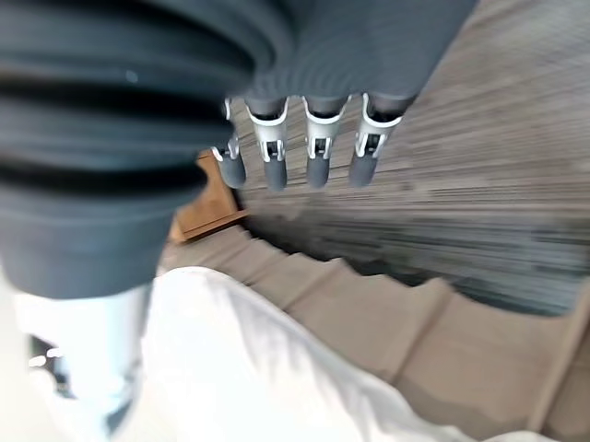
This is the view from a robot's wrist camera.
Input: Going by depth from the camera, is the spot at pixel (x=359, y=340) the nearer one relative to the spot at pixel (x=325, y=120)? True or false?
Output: false
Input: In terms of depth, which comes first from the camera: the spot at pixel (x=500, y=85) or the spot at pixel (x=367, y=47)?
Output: spot at pixel (x=367, y=47)
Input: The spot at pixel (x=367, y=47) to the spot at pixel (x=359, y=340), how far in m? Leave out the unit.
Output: 0.553
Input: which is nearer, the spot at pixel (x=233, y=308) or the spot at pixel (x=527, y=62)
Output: spot at pixel (x=527, y=62)
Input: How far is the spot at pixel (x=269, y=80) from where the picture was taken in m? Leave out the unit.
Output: 0.085
